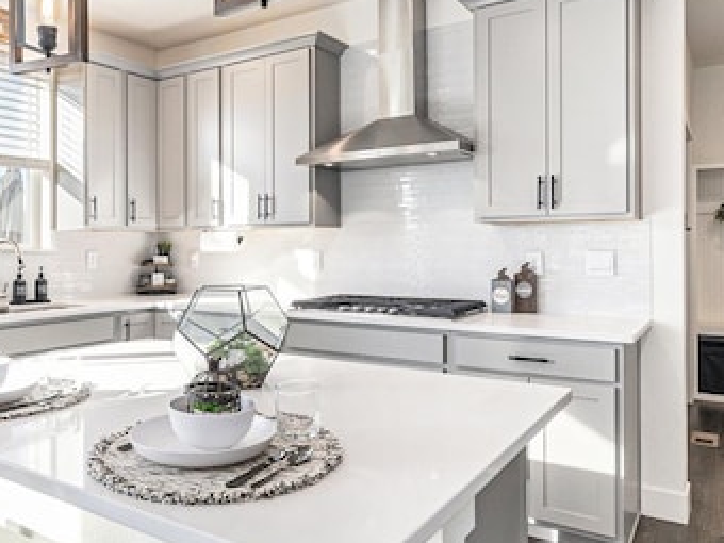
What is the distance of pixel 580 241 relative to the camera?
352cm

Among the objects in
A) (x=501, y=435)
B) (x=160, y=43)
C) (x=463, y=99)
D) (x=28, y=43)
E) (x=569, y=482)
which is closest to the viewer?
(x=501, y=435)

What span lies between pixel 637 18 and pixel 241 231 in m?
2.55

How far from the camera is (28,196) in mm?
4036

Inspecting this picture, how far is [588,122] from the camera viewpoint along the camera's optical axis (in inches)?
125

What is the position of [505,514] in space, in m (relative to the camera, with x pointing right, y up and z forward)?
(0.31, -0.54, 1.56)

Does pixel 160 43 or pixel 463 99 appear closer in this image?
pixel 463 99

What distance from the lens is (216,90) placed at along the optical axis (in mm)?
4214

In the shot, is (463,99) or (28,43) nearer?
(28,43)

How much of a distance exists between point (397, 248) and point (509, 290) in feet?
2.42

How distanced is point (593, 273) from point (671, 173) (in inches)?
22.5

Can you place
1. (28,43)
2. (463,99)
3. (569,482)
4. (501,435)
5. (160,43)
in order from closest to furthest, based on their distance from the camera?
(501,435) < (28,43) < (569,482) < (463,99) < (160,43)

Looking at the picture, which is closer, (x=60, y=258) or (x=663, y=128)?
(x=663, y=128)

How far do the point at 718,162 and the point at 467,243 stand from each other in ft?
10.5

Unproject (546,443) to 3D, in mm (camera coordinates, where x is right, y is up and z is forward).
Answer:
(772, -738, 3036)

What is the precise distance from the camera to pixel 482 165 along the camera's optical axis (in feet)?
11.3

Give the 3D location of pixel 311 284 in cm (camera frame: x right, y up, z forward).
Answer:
(-33, -8, 430)

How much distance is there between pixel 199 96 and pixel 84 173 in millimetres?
885

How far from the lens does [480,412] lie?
1.45m

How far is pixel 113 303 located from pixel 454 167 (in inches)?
84.0

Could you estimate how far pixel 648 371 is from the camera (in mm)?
3338

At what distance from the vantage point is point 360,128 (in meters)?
3.87

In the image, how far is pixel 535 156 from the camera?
10.8ft
